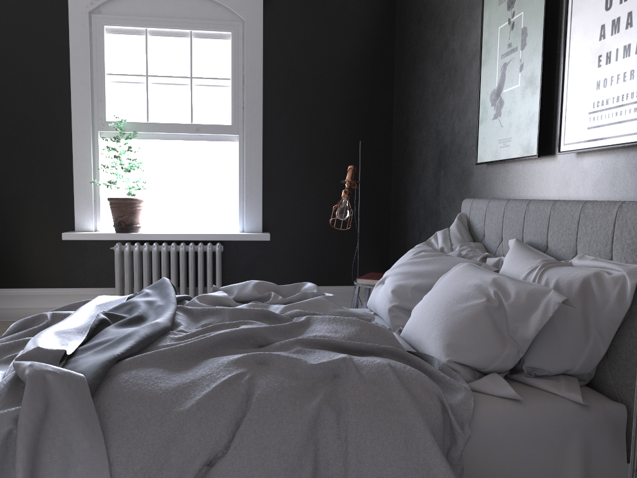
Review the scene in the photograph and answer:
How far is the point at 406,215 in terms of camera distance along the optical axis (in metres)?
5.40

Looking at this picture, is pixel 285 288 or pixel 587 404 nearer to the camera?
pixel 587 404

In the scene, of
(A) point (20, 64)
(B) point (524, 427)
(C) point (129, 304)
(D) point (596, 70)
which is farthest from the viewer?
(A) point (20, 64)

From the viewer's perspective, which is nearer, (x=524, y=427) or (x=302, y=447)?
(x=302, y=447)

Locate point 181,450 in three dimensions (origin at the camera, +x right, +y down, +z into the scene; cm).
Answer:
(-43, 62, 172)

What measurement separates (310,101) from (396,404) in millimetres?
4425

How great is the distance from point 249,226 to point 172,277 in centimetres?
93

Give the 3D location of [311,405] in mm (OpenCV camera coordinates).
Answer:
(-24, 517, 1835)

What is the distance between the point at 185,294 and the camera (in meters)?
5.44

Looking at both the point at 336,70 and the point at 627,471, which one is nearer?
the point at 627,471

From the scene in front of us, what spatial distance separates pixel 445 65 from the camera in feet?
14.3

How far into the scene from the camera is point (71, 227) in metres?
5.57

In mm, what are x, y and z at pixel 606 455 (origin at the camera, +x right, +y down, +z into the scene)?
(1035, 739, 1981)

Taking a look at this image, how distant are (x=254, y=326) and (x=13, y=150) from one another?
13.8 feet

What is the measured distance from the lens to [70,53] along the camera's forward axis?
5.28 meters

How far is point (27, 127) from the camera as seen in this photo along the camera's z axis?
542cm

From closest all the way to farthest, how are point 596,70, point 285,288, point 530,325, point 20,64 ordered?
1. point 530,325
2. point 596,70
3. point 285,288
4. point 20,64

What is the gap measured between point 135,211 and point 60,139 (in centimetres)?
107

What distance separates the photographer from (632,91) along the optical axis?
218 cm

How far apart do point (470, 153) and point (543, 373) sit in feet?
6.80

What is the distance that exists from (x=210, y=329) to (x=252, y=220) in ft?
10.7

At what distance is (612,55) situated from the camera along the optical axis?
230 cm

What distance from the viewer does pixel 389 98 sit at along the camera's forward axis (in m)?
5.86
